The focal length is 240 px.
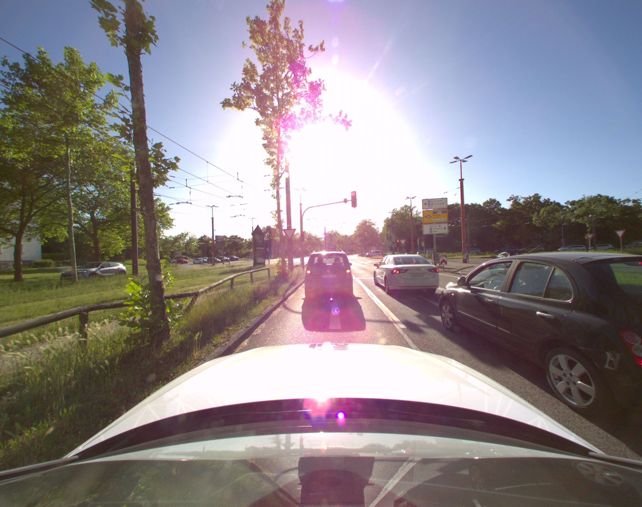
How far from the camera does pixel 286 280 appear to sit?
12282 millimetres

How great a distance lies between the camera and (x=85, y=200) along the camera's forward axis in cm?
2613

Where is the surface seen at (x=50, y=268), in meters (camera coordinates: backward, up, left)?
(-32.63, -2.25, 37.41)

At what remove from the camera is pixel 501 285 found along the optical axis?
3368mm

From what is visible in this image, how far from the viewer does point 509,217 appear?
210 ft

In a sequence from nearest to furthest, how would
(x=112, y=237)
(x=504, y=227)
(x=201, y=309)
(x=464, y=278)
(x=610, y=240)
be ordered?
(x=464, y=278)
(x=201, y=309)
(x=112, y=237)
(x=610, y=240)
(x=504, y=227)

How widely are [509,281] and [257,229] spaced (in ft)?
96.9

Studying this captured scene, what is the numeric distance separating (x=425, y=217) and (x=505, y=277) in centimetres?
2044

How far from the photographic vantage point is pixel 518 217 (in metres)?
64.1

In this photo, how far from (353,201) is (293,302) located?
36.3 feet

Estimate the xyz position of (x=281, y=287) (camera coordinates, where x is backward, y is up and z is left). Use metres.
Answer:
(-9.48, -1.39, 1.74)

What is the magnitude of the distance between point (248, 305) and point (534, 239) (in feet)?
245

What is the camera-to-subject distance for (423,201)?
73.0 feet

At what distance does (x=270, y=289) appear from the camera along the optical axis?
895 cm

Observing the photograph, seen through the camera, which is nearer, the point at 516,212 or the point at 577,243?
the point at 577,243

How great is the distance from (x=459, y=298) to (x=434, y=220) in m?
19.8

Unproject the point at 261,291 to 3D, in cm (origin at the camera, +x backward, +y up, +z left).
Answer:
(-810, -130, 215)

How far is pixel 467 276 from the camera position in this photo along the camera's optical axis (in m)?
4.27

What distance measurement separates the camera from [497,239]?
203 feet

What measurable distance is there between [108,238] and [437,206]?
119 feet

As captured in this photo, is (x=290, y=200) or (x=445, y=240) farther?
(x=445, y=240)

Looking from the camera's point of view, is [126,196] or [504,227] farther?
[504,227]

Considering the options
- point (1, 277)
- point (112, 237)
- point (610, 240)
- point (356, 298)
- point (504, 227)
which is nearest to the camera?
point (356, 298)
